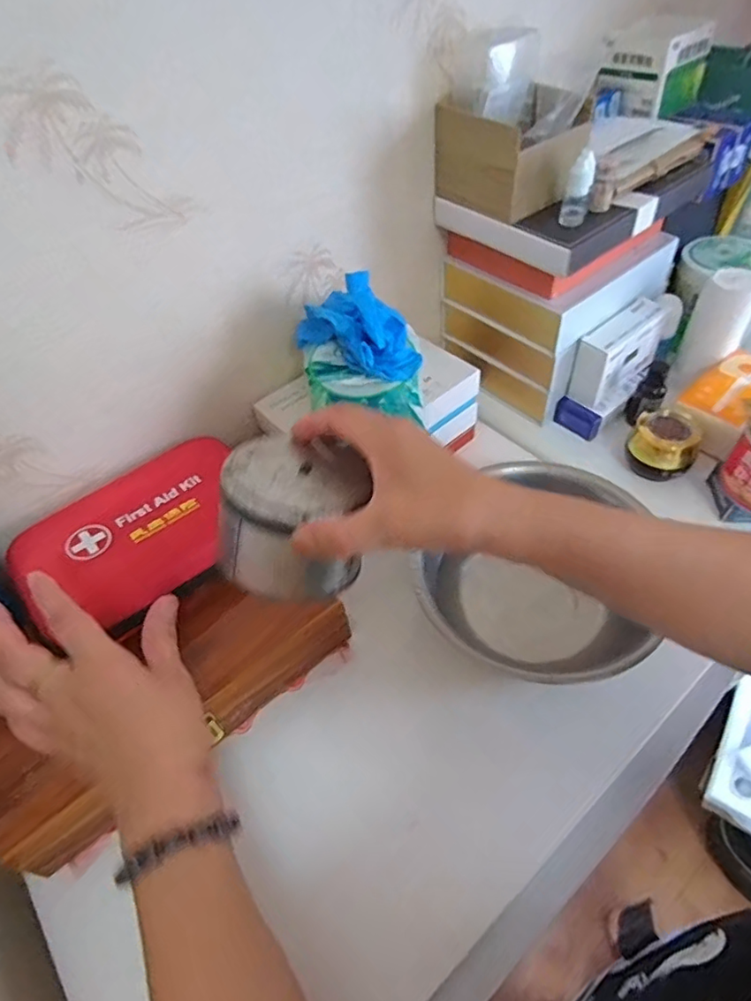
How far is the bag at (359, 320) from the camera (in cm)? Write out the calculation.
Edge pixels: (333, 291), (405, 381)
Actual size ≈ 10.0 cm
Size in pixels = √((405 - 333)² + (381 - 291)²) = 115 px
Focal length ≈ 570 px
Distance = focal length × actual size / size in pixels = 570 × 10.0 / 115 = 49.6 cm
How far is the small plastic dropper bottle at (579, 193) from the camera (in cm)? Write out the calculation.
Edge pixels: (587, 147), (569, 228)
Actual size ≈ 7.3 cm
Size in pixels = √((587 - 569)² + (228 - 147)²) = 83 px
Distance = focal length × actual size / size in pixels = 570 × 7.3 / 83 = 50.1 cm
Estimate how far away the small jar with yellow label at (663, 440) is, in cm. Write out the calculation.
Edge pixels: (625, 445), (700, 445)
Actual size ≈ 7.8 cm
Size in pixels = 700 - 625 = 75 px
Distance = focal length × actual size / size in pixels = 570 × 7.8 / 75 = 59.3 cm
